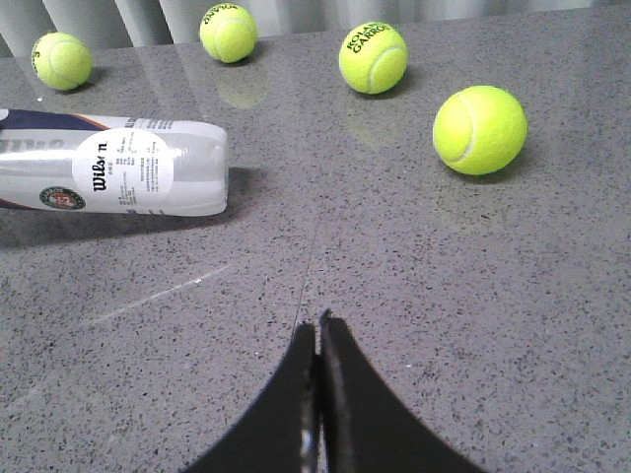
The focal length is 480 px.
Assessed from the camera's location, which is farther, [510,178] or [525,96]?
[525,96]

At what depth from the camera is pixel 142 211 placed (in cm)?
37.1

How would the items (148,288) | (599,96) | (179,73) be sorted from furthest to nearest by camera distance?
1. (179,73)
2. (599,96)
3. (148,288)

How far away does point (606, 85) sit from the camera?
452 mm

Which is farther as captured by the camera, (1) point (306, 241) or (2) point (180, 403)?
(1) point (306, 241)

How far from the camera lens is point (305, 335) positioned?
4.08 inches

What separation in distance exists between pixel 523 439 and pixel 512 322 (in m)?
0.069

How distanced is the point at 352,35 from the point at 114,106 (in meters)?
0.292

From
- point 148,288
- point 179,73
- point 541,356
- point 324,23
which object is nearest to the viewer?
point 541,356

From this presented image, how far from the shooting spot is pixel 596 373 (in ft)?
0.853

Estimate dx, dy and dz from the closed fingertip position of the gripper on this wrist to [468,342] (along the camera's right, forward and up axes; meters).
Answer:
(0.088, 0.168, -0.037)

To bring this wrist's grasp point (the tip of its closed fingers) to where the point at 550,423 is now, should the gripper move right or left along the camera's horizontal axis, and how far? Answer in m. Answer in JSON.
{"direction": "right", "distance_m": 0.117}

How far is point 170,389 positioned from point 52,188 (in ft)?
0.587

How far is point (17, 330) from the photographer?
1.133ft

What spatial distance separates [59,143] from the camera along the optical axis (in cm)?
36.3

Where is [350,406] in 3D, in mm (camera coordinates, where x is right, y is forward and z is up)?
(6, 77, -29)

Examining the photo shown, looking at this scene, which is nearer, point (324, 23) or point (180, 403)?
point (180, 403)

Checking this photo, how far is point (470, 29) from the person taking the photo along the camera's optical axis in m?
0.578

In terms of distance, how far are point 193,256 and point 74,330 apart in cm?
9.4

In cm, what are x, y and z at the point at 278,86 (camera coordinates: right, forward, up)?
(-3.8, 55.0, 15.7)

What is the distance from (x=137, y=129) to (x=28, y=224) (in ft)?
0.492

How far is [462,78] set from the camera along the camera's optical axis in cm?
50.0

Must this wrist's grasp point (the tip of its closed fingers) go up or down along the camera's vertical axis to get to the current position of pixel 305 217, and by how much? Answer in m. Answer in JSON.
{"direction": "up", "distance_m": 0.038}

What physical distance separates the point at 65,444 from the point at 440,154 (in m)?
0.317

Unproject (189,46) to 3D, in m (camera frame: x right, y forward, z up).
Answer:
(-0.168, 0.671, 0.245)

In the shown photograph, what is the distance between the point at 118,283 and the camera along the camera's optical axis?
14.29 inches

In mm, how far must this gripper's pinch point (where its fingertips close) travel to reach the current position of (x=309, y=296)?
211
